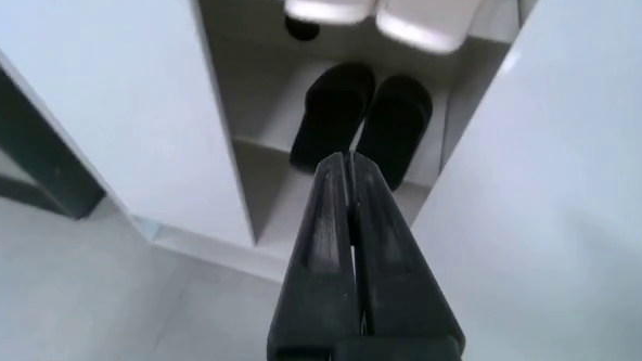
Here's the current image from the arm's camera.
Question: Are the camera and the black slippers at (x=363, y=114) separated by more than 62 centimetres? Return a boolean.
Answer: False

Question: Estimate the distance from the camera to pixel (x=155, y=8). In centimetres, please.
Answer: 24.1 centimetres.

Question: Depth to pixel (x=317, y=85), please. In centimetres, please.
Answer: 48.5 centimetres.

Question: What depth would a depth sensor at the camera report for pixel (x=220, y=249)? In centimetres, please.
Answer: 70.6 centimetres.

